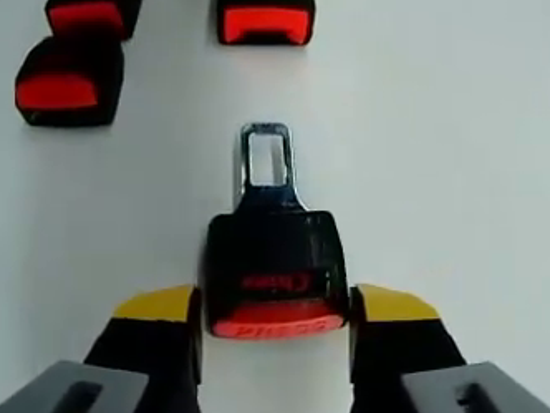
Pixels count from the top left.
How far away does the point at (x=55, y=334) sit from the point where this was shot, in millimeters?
around 122 millimeters
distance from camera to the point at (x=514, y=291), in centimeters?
around 15 centimeters
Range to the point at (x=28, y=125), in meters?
around 0.15 meters
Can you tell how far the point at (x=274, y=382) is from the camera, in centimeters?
around 13 centimeters
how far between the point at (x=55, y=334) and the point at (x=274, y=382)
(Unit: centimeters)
around 9 centimeters
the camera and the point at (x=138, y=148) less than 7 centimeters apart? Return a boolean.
false
